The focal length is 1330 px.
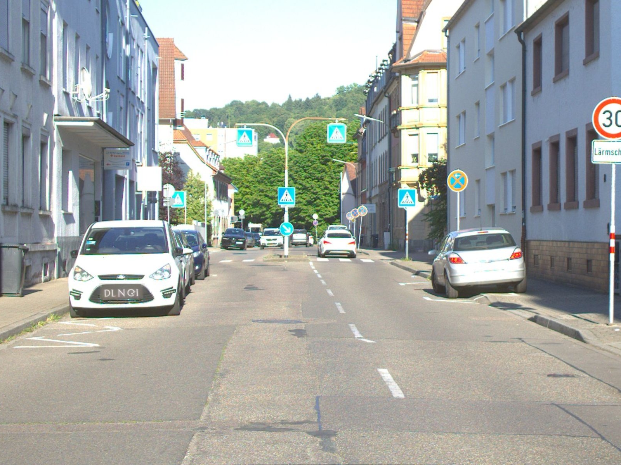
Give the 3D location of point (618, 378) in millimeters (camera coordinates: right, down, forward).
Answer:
(3175, 1499, 13687)

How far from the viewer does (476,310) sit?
80.0ft

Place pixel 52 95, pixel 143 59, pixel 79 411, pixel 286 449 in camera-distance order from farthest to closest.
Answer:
pixel 143 59
pixel 52 95
pixel 79 411
pixel 286 449

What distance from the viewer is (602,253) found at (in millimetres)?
28759

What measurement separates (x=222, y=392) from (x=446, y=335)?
7.27 meters

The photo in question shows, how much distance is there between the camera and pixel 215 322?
20.4m

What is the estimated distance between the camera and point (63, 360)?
14.9m

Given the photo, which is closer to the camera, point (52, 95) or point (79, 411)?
point (79, 411)

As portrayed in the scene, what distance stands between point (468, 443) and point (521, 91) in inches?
1281

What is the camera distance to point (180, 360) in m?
14.5

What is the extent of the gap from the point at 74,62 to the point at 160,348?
20.2 meters

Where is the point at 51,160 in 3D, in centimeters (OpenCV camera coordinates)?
(-627, -173, 3221)

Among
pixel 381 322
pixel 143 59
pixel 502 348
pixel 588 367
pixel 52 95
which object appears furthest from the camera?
pixel 143 59

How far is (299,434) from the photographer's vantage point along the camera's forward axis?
9462 millimetres

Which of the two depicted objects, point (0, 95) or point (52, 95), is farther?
point (52, 95)

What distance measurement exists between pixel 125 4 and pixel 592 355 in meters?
34.6

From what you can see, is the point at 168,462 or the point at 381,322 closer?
the point at 168,462

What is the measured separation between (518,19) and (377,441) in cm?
3310

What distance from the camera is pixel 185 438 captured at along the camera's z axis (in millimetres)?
9128

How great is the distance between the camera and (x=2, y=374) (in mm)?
13442

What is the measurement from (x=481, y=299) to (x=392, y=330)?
32.1ft

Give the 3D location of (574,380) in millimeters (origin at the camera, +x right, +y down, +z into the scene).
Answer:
(2666, 1487, 13428)

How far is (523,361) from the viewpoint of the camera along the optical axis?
1511 cm
